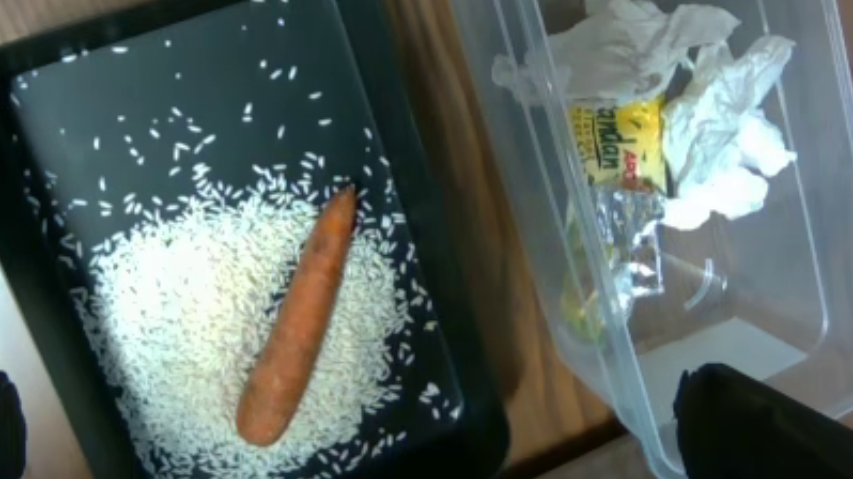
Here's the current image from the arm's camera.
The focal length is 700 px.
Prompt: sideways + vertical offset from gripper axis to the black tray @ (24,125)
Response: To center the black tray @ (24,125) on the tool axis, the gripper moves 0.146 m to the left and 0.053 m down.

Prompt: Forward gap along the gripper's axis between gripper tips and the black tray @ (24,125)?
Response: 0.221 m or so.

